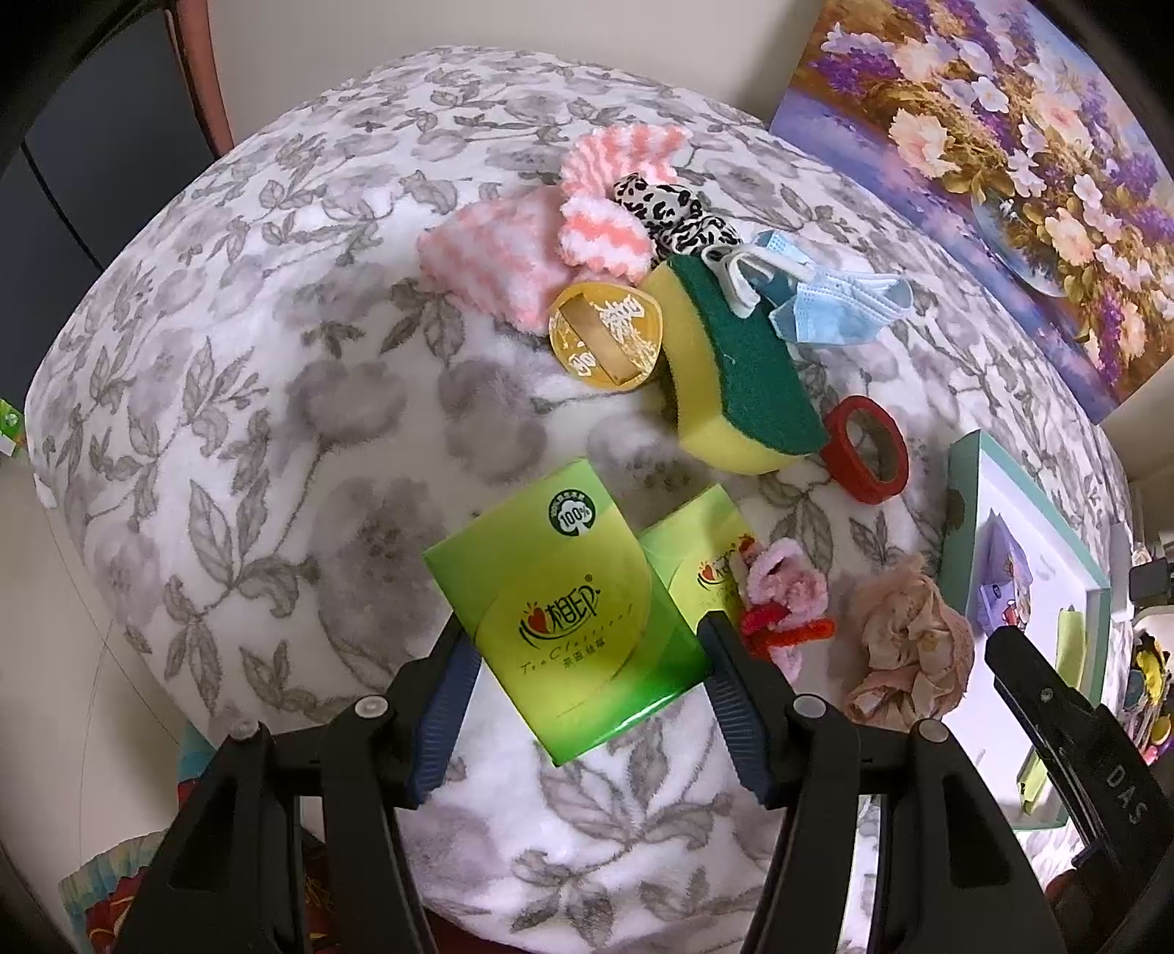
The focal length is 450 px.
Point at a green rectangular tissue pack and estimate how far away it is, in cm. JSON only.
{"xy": [556, 594], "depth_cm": 10.1}
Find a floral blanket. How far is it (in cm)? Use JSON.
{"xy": [258, 419], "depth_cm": 18.1}
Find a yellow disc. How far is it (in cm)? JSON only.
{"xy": [605, 329], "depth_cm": 18.0}
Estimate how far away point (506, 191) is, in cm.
22.9
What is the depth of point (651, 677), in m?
0.099
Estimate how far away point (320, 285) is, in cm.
20.8
